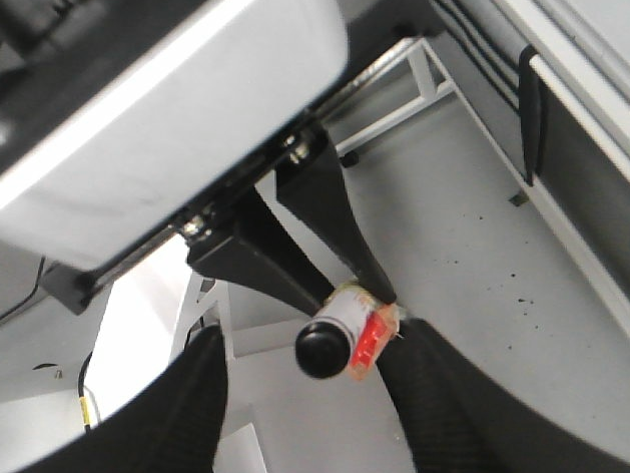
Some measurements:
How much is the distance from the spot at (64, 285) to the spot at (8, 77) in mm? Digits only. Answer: 102
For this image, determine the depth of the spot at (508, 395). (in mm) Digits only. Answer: 80
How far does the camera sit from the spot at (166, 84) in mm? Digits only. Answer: 69
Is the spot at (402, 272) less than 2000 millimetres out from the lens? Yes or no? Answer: Yes.
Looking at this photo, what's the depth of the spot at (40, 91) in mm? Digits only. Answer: 79
